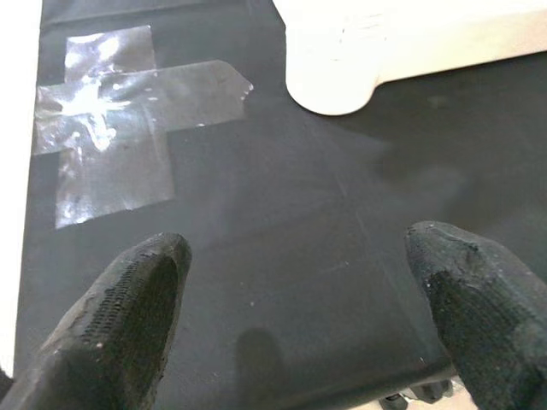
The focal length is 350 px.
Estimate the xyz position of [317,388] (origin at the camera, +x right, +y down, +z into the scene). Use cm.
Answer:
(1.8, 8.1, 15.3)

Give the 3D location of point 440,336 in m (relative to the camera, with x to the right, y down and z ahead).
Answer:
(0.039, 0.031, 0.083)

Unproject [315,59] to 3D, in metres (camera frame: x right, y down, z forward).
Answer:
(0.022, -0.083, 0.197)

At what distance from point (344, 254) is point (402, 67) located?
0.444 ft

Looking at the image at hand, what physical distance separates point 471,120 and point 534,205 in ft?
0.227

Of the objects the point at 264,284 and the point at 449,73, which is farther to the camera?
the point at 449,73

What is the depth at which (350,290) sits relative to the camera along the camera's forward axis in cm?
17.6

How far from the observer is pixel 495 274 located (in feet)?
0.218

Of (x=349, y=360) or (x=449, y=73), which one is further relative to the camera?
(x=449, y=73)

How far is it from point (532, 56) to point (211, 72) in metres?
0.246

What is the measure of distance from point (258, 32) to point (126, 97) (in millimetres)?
114

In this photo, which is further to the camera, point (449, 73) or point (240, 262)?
point (449, 73)

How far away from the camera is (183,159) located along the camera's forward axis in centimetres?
21.1

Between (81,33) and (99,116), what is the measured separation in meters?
0.090

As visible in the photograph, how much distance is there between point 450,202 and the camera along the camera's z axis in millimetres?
203

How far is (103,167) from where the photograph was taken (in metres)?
0.208

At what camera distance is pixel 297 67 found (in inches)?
8.22

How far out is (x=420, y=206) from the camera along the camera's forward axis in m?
0.201

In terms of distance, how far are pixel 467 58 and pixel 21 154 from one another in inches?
11.84

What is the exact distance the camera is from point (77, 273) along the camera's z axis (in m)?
0.173

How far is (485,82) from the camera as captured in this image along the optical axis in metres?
0.253
